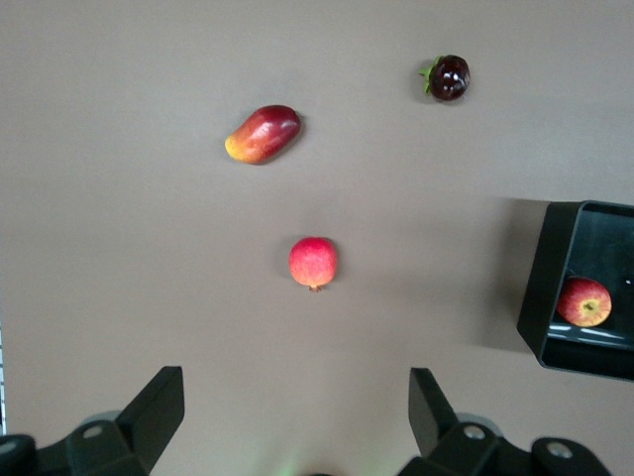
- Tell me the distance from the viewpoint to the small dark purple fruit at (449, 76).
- 20.9 in.
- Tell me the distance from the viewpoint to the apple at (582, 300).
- 21.9 in.
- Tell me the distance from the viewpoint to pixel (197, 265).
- 26.5 in.
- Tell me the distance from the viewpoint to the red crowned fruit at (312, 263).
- 22.9 in.
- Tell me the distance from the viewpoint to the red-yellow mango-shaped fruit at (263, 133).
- 22.3 in.
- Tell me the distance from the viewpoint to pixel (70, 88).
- 25.0 in.
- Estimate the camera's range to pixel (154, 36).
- 23.9 in.
